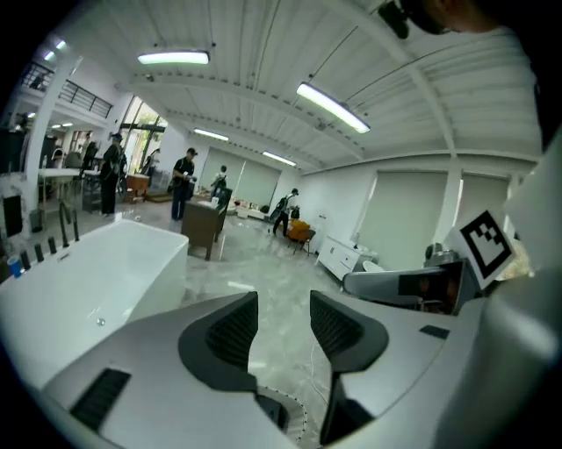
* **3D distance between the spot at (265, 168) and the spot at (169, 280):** 4.97 m
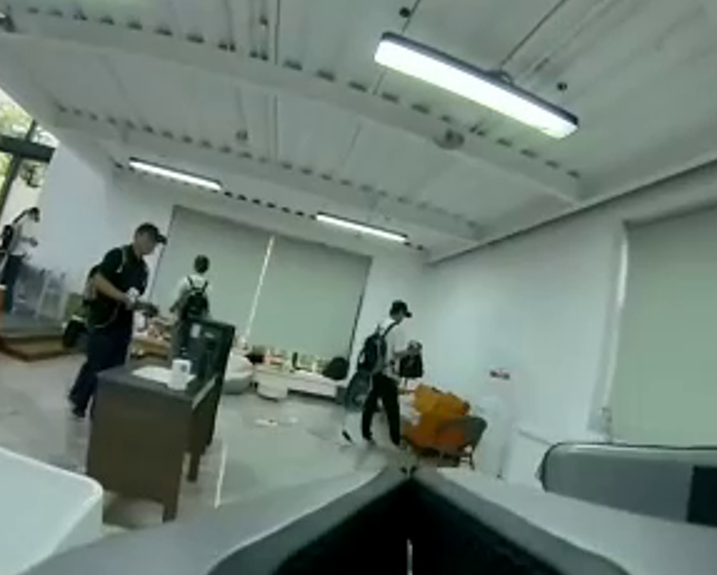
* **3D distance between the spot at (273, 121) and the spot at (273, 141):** 0.42 m
